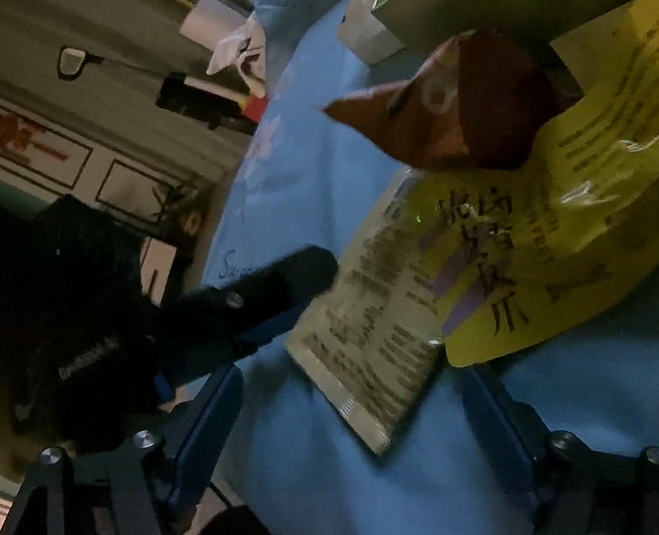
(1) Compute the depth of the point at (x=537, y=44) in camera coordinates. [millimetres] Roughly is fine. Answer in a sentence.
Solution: I'd estimate 111 mm.
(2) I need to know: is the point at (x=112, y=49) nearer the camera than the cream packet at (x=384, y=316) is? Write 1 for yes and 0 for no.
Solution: 0
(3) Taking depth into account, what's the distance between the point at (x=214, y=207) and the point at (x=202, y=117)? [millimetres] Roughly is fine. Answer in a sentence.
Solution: It comes to 947 mm.
